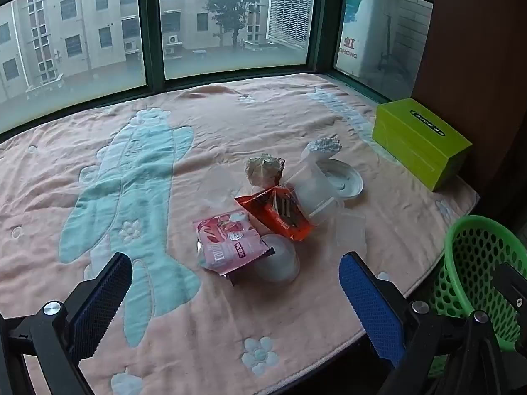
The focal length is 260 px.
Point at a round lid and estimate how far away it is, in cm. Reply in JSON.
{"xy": [342, 181], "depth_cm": 40.9}
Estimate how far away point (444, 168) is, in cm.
35.4
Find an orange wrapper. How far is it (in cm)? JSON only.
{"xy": [278, 212], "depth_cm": 29.9}
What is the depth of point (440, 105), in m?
0.436
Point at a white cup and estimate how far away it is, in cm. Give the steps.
Pixel: (282, 260)
Edge pixels: (270, 282), (286, 238)
Apparent span = sqrt((286 - 270)^2 + (282 - 238)^2) = 47 px
True span: about 5.6 cm
Distance = focal length * true span / apparent span = 260 * 5.6 / 47 = 31.0 cm
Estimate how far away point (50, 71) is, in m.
0.532
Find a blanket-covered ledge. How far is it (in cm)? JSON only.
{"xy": [26, 216], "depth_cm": 33.9}
